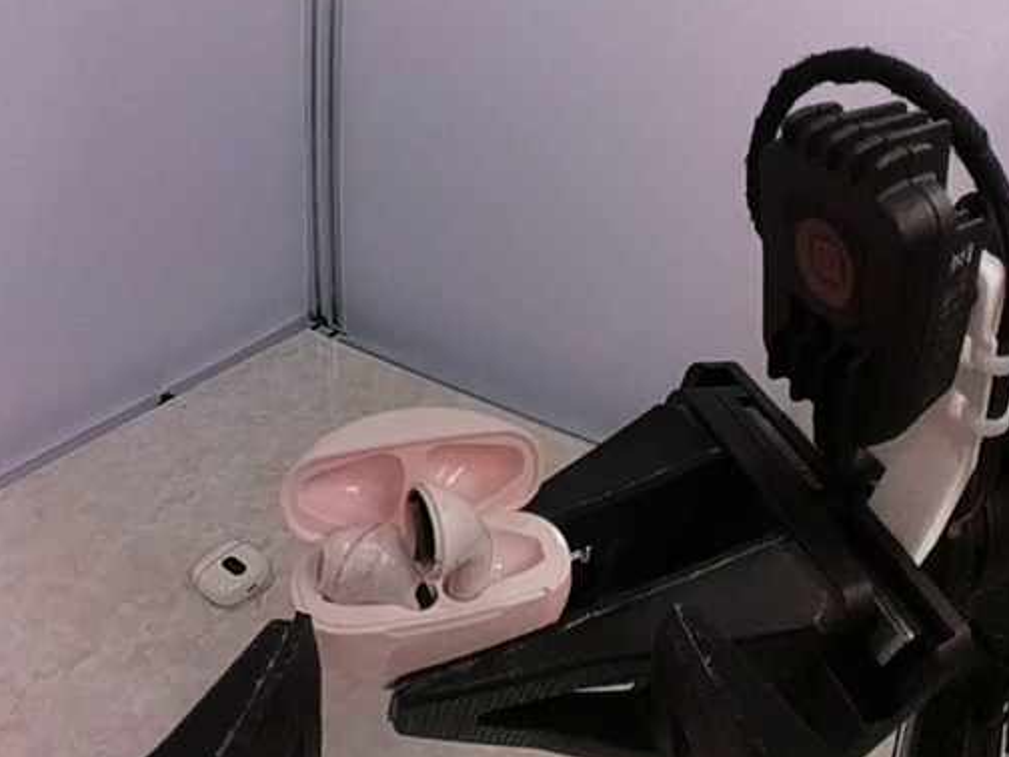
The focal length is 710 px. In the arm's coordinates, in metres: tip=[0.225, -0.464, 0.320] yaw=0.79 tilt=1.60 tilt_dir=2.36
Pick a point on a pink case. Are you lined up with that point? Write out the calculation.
Pink case: pixel (351, 479)
Where the gripper would land, going straight down: (477, 718)
Gap right in the picture ≈ -0.023 m
Gap up in the picture ≈ 0.032 m
Picture right, in the arm's axes = (cos(yaw), sin(yaw)) = (cos(0.79), sin(0.79)) = (0.704, 0.710)
Picture up, in the arm's axes = (-sin(yaw), cos(yaw)) = (-0.710, 0.704)
Move = gap right * picture right + gap up * picture up = -0.023 * (0.704, 0.710) + 0.032 * (-0.710, 0.704) = (-0.039, 0.006) m
New position = tip + move = (0.225, -0.464) + (-0.039, 0.006) = (0.186, -0.458) m
Distance to move = sqrt((-0.039)^2 + 0.006^2) = 0.039 m
Lined up (within 0.02 m)? 0.039 >= 0.02, so no
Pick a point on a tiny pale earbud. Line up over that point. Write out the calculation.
Tiny pale earbud: pixel (449, 533)
Where the gripper would land, going straight down: (477, 718)
Gap right in the picture ≈ -0.006 m
Gap up in the picture ≈ 0.016 m
Picture right, in the arm's axes = (cos(yaw), sin(yaw)) = (cos(0.79), sin(0.79)) = (0.704, 0.710)
Picture up, in the arm's axes = (-sin(yaw), cos(yaw)) = (-0.710, 0.704)
Move = gap right * picture right + gap up * picture up = -0.006 * (0.704, 0.710) + 0.016 * (-0.710, 0.704) = (-0.016, 0.007) m
New position = tip + move = (0.225, -0.464) + (-0.016, 0.007) = (0.209, -0.457) m
Distance to move = sqrt((-0.016)^2 + 0.007^2) = 0.017 m
Lined up already (within 0.02 m)? 0.017 < 0.02, so yes
